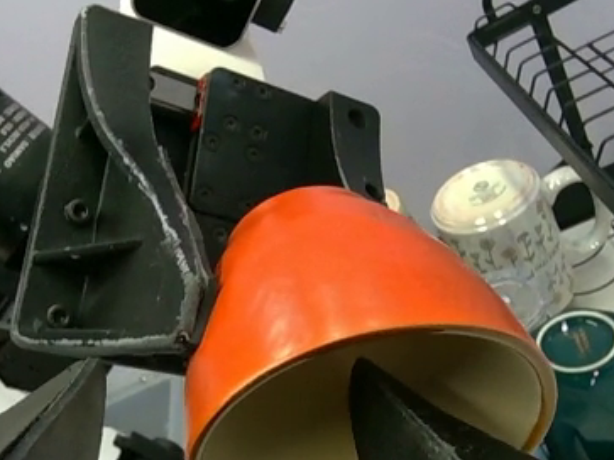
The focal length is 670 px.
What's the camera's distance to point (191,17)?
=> 9.2 inches
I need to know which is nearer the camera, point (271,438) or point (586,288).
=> Point (271,438)
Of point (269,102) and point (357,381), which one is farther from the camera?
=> Point (269,102)
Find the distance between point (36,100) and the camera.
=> 24.1 inches
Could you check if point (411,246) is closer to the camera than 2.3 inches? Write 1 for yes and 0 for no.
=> 0
